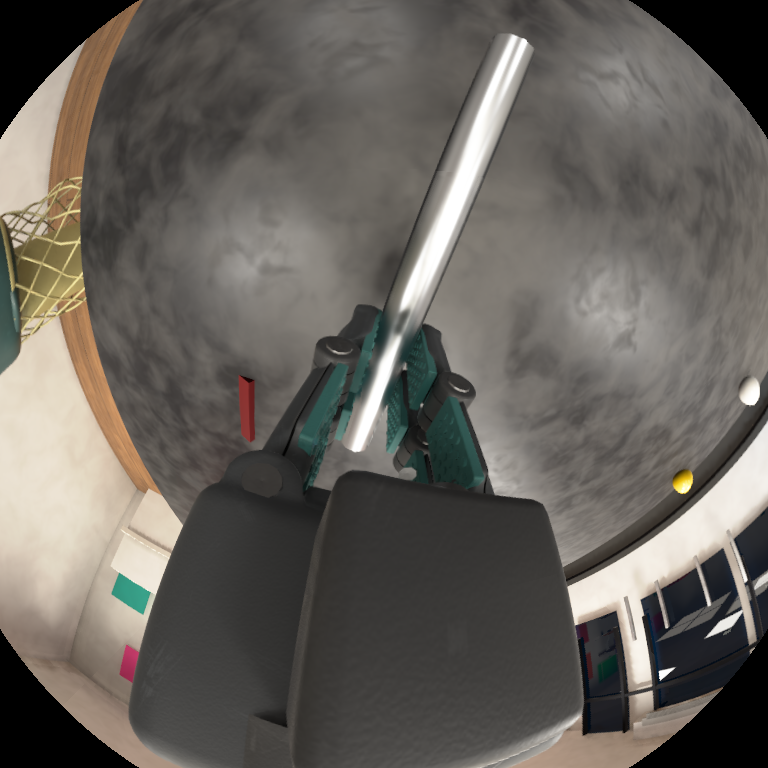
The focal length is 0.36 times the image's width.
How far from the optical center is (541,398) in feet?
0.774

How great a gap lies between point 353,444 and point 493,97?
0.192 meters

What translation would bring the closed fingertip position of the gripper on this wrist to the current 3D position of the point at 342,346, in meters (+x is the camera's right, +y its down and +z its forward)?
(-0.014, -0.007, -0.044)

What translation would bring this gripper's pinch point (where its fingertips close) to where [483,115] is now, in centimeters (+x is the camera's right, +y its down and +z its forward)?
(3.8, -9.6, -7.3)

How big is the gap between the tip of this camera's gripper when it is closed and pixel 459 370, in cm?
10.8

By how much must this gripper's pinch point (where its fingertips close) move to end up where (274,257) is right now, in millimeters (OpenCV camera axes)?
(-79, -86, 38)

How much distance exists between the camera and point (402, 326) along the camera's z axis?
0.390 feet

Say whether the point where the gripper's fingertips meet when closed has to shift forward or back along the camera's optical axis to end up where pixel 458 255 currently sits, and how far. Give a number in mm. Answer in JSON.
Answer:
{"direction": "forward", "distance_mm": 32}

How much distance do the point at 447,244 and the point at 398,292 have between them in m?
0.029

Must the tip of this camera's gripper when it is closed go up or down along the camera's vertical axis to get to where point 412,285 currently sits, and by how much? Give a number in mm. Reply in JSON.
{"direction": "up", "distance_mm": 35}

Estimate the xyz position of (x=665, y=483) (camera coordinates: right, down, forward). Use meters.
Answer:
(0.650, 0.230, 0.362)

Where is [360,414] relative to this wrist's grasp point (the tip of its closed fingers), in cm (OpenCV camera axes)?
(-1.3, 2.2, 1.6)

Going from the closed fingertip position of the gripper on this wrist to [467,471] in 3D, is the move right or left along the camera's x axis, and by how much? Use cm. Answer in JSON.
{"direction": "right", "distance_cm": 2.3}

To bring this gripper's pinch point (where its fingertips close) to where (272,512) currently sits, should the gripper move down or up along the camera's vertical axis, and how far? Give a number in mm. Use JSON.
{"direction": "down", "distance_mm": 27}

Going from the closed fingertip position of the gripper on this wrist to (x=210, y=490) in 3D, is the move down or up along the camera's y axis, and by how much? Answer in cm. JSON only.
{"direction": "down", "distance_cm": 2.4}

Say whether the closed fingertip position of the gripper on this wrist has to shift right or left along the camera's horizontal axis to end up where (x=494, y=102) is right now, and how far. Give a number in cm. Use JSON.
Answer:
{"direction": "right", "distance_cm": 4.2}

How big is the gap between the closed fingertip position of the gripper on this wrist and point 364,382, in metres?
0.012

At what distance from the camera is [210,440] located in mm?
303

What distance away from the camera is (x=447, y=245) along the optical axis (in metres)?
0.098
